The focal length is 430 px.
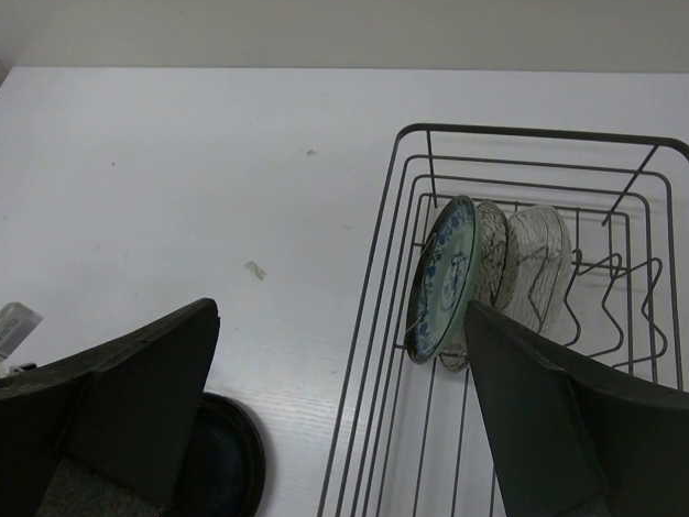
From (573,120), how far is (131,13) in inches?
23.19

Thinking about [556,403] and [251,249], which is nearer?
[556,403]

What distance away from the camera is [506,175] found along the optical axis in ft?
1.595

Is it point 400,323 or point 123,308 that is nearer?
point 400,323

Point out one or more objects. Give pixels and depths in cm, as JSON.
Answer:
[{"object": "black plate", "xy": [227, 468], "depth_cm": 41.2}, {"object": "rack", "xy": [545, 135], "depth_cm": 37.3}]

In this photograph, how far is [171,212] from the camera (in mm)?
554

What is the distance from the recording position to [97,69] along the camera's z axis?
697 millimetres

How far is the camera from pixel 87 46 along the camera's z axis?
0.659m

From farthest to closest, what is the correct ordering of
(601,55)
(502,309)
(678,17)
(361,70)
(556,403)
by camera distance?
(361,70), (601,55), (678,17), (502,309), (556,403)

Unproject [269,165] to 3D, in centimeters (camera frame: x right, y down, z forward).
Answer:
(-9.6, -11.9, 55.5)

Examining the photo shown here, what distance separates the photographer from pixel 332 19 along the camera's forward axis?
0.525 meters

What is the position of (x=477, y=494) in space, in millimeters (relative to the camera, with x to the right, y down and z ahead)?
(115, 204, 370)

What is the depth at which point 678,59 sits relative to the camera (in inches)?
18.90

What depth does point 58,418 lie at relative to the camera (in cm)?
7.2

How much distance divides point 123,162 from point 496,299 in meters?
0.538

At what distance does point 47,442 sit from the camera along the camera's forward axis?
70 mm

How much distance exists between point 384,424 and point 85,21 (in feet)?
2.192

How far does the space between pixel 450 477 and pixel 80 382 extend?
1.226ft
